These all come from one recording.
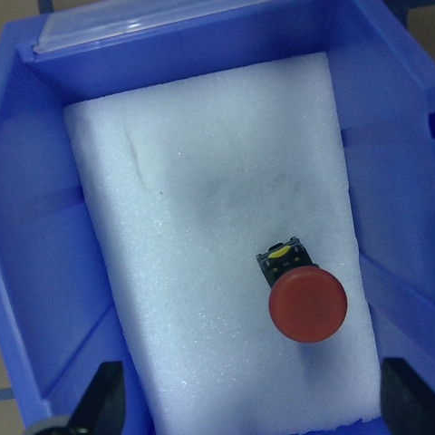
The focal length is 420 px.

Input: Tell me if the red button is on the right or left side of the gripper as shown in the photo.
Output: right
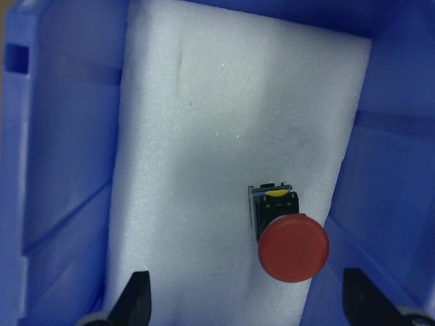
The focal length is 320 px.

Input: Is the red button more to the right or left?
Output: right
